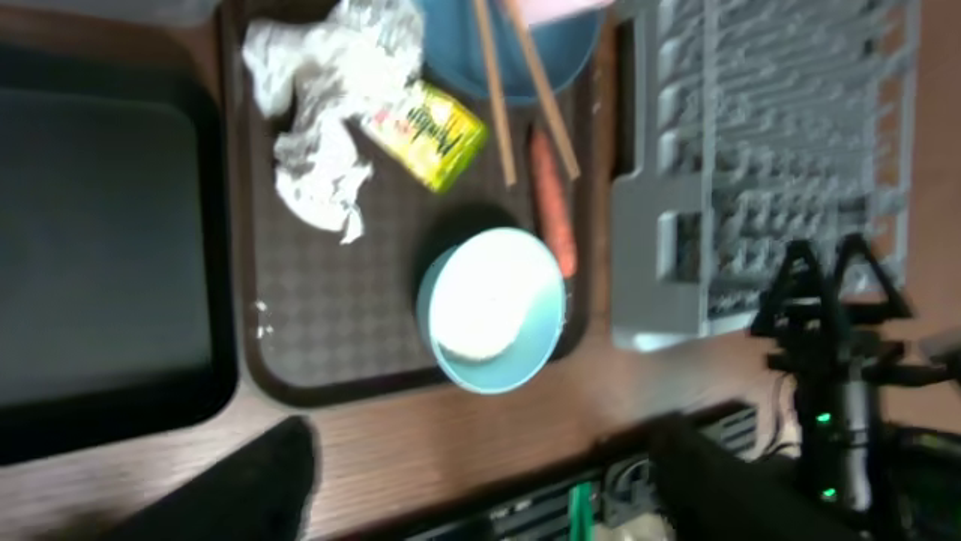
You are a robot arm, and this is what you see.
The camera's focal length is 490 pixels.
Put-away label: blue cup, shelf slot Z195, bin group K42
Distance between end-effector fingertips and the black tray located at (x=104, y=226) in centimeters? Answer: Looks like 26.6 centimetres.
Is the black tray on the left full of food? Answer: No, the black tray on the left looks empty.
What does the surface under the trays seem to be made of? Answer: It seems to be made of wood or something with a wood-like finish.
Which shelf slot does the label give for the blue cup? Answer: Slot Z195
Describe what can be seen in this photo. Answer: A brown tray on a wooden surface holds a light blue cup, crumpled whitish wrapping, a yellow packet, a reddish-orange stick-shaped item and a blue bowl with chopsticks. An empty black tray is on the left, and a grey rack is on the right. Part of a black robot arm or gripper shows at the lower right, with other dark equipment along the bottom edge.
